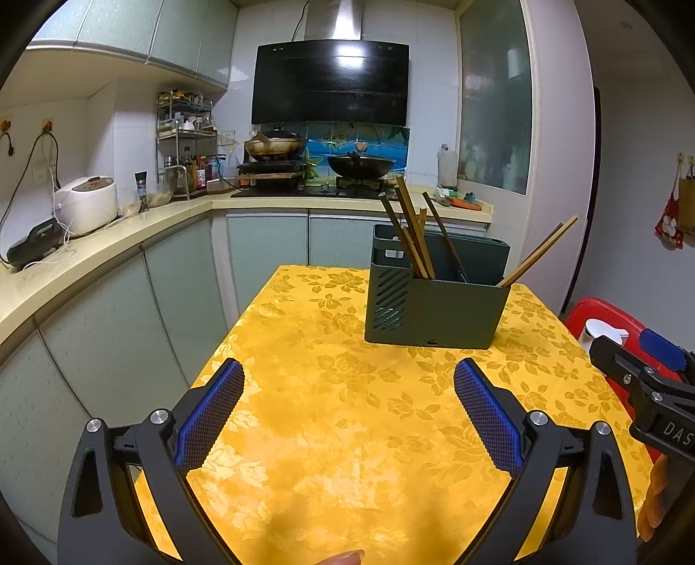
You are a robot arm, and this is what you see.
* **viewer distance to the spot at pixel column 191, row 238:** 900 mm
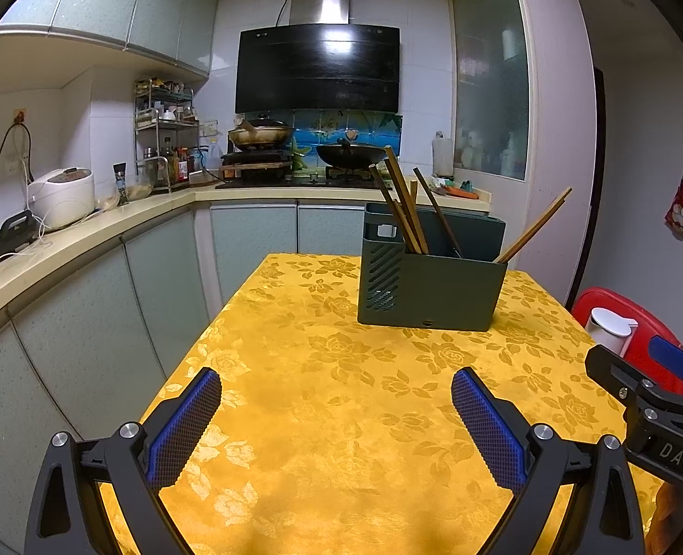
* **viewer distance to the spot at pixel column 383, row 311:** 402 mm
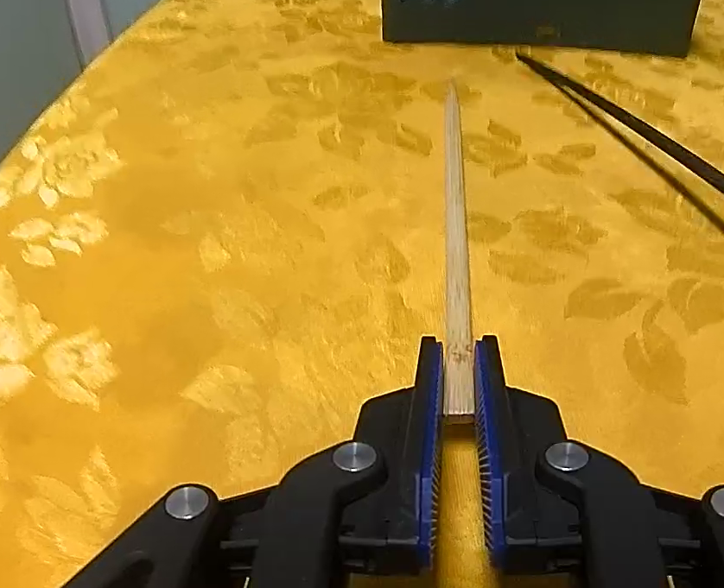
* **viewer distance to the spot at pixel column 522, row 424:** 85 mm
